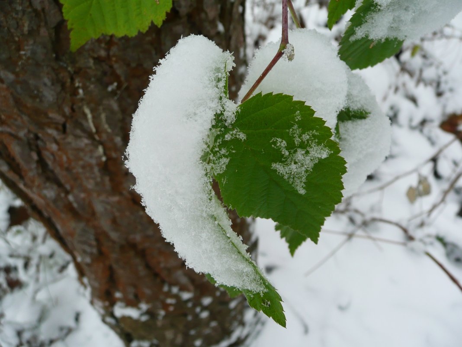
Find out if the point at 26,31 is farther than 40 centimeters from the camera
Nope
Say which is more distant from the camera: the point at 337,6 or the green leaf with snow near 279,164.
point at 337,6
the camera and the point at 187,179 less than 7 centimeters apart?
Nope
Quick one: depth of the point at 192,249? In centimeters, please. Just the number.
17.3
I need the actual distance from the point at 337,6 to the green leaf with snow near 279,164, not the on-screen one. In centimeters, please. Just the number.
10.1
